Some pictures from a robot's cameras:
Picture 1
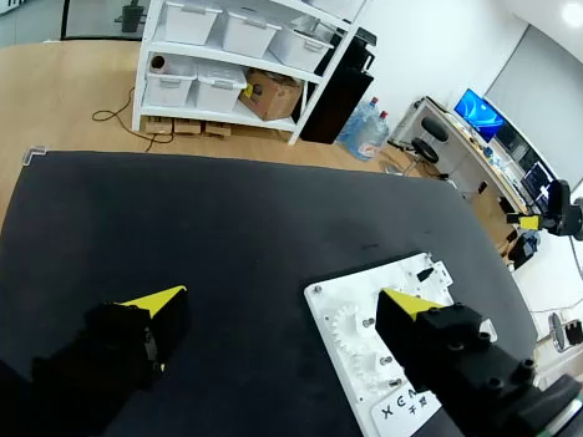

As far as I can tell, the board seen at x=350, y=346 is 10.6 inches from the camera.
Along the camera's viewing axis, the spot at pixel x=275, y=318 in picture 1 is 10.7 inches out.
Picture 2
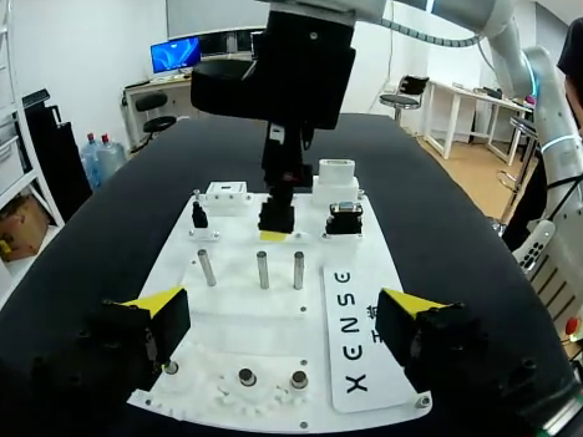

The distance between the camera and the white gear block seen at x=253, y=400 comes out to 5.7 inches.
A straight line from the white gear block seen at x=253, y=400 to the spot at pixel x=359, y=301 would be 4.9 inches long.
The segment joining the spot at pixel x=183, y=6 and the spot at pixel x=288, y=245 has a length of 138.5 inches.
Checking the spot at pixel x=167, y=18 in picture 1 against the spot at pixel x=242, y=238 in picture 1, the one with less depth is the spot at pixel x=242, y=238 in picture 1.
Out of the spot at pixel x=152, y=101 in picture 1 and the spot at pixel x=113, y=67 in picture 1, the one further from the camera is the spot at pixel x=113, y=67 in picture 1.
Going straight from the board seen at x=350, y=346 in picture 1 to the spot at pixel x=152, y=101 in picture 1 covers 57.5 inches.
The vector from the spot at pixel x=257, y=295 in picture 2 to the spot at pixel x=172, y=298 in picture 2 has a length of 5.7 inches.
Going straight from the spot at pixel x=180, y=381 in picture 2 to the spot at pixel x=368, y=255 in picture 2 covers 8.5 inches.
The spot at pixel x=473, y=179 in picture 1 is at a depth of 94.0 inches.
